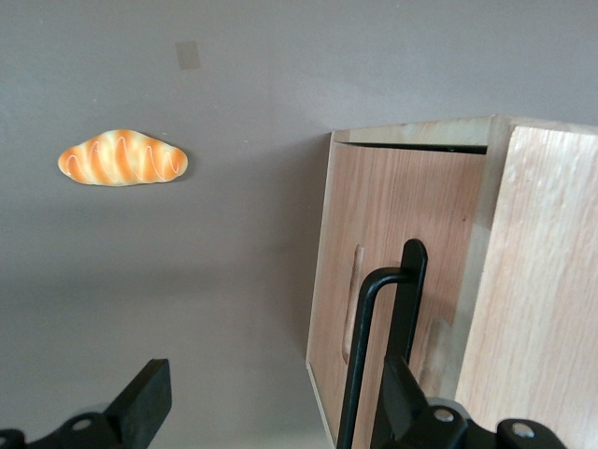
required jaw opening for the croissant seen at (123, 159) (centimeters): 6
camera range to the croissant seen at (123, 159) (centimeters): 40
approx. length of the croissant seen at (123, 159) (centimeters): 14
